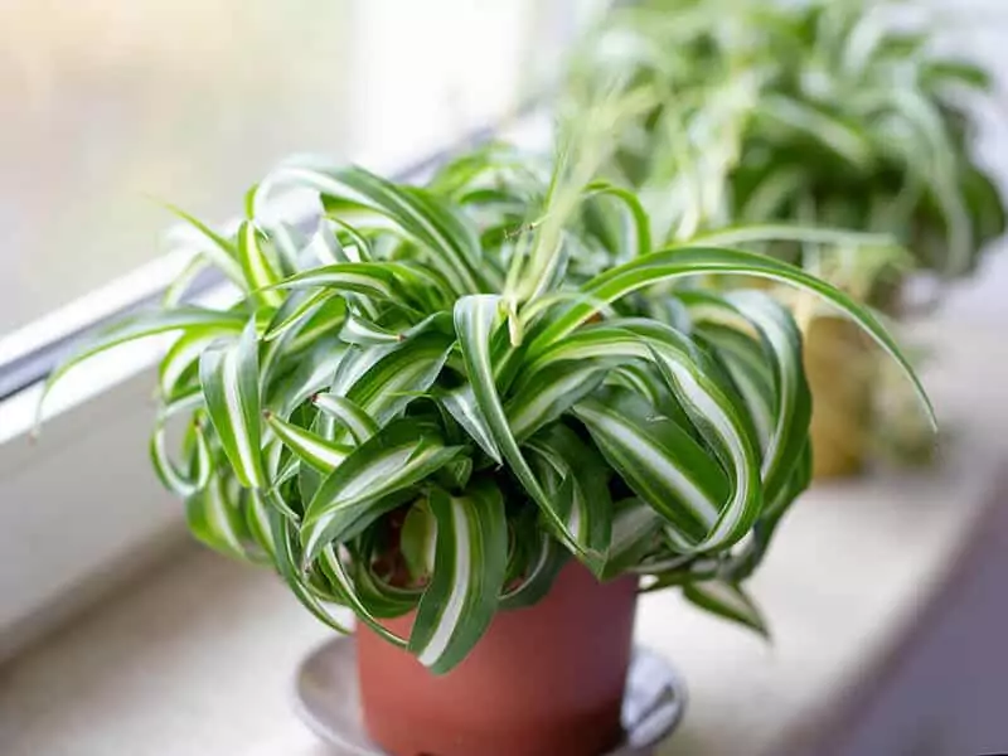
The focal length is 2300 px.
Estimate the distance between the camera and the green and white striped leaf at (733, 266). Give it in m. Return JSON.
=> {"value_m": 0.966}
